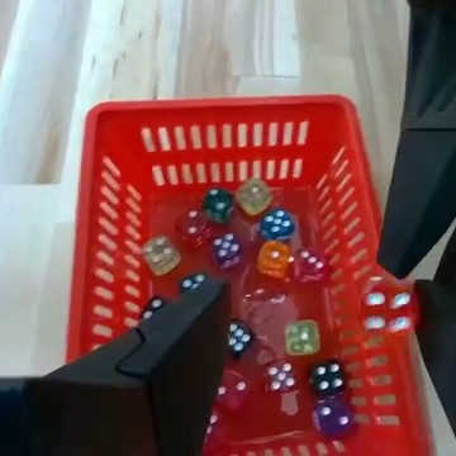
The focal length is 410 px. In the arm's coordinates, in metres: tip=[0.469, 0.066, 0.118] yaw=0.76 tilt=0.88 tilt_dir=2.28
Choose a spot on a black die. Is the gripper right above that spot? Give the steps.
Black die: at (240, 335)
Going straight down, the gripper lands at: (298, 370)
Error right in the picture ≈ -0.026 m
Error up in the picture ≈ 0.013 m
Picture right, in the arm's axes = (cos(yaw), sin(yaw)) = (cos(0.76), sin(0.76)) = (0.725, 0.689)
Picture up, in the arm's axes = (-sin(yaw), cos(yaw)) = (-0.689, 0.725)
Move = error right · picture right + error up · picture up = -0.026 · (0.725, 0.689) + 0.013 · (-0.689, 0.725) = (-0.028, -0.008) m
New position = tip + move = (0.469, 0.066) + (-0.028, -0.008) = (0.441, 0.058) m
Length of the move = √((-0.028)² + (-0.008)²) = 0.029 m
Lined up (within 0.02 m)? 0.029 ≥ 0.02, so no
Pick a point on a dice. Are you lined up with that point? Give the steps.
Dice: at (327, 379)
Going straight down, the gripper lands at: (298, 370)
Error right in the picture ≈ 0.012 m
Error up in the picture ≈ -0.005 m
Picture right, in the arm's axes = (cos(yaw), sin(yaw)) = (cos(0.76), sin(0.76)) = (0.725, 0.689)
Picture up, in the arm's axes = (-sin(yaw), cos(yaw)) = (-0.689, 0.725)
Move = error right · picture right + error up · picture up = 0.012 · (0.725, 0.689) + (-0.005) · (-0.689, 0.725) = (0.012, 0.005) m
New position = tip + move = (0.469, 0.066) + (0.012, 0.005) = (0.481, 0.071) m
Length of the move = √(0.012² + 0.005²) = 0.013 m
Lined up (within 0.02 m)? 0.013 < 0.02, so yes
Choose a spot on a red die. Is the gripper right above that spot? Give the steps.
Red die: at (310, 264)
Going straight down, the gripper lands at: (298, 370)
Error right in the picture ≈ 0.006 m
Error up in the picture ≈ 0.048 m
Picture right, in the arm's axes = (cos(yaw), sin(yaw)) = (cos(0.76), sin(0.76)) = (0.725, 0.689)
Picture up, in the arm's axes = (-sin(yaw), cos(yaw)) = (-0.689, 0.725)
Move = error right · picture right + error up · picture up = 0.006 · (0.725, 0.689) + 0.048 · (-0.689, 0.725) = (-0.029, 0.039) m
New position = tip + move = (0.469, 0.066) + (-0.029, 0.039) = (0.440, 0.105) m
Length of the move = √((-0.029)² + 0.039²) = 0.049 m
Lined up (within 0.02 m)? 0.049 ≥ 0.02, so no
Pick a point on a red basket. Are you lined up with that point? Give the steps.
Red basket: at (175, 147)
Going straight down, the gripper lands at: (298, 370)
Error right in the picture ≈ -0.059 m
Error up in the picture ≈ 0.090 m
Picture right, in the arm's axes = (cos(yaw), sin(yaw)) = (cos(0.76), sin(0.76)) = (0.725, 0.689)
Picture up, in the arm's axes = (-sin(yaw), cos(yaw)) = (-0.689, 0.725)
Move = error right · picture right + error up · picture up = -0.059 · (0.725, 0.689) + 0.090 · (-0.689, 0.725) = (-0.105, 0.025) m
New position = tip + move = (0.469, 0.066) + (-0.105, 0.025) = (0.364, 0.091) m
Length of the move = √((-0.105)² + 0.025²) = 0.108 m
Lined up (within 0.02 m)? 0.108 ≥ 0.02, so no
